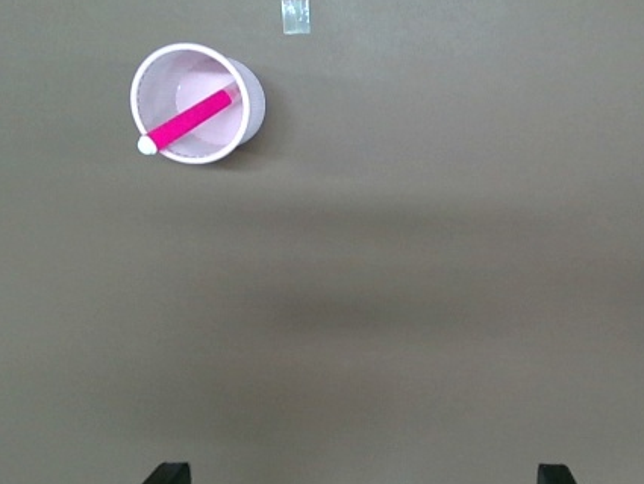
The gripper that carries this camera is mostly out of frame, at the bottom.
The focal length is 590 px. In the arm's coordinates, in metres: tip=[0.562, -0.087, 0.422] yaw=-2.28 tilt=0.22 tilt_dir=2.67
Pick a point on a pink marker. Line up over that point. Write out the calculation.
Pink marker: pixel (194, 116)
Going straight down, the gripper lands at: (368, 189)
Error right in the picture ≈ -0.139 m
Error up in the picture ≈ 0.079 m
Picture right, in the arm's axes = (cos(yaw), sin(yaw)) = (cos(-2.28), sin(-2.28)) = (-0.651, -0.759)
Picture up, in the arm's axes = (-sin(yaw), cos(yaw)) = (0.759, -0.651)
Move = error right × picture right + error up × picture up = -0.139 × (-0.651, -0.759) + 0.079 × (0.759, -0.651) = (0.150, 0.054) m
Goal = tip + move = (0.562, -0.087) + (0.150, 0.054) = (0.712, -0.033) m
Distance to move = √(0.150² + 0.054²) = 0.159 m
Lined up before the move (within 0.02 m)? 0.159 ≥ 0.02, so no
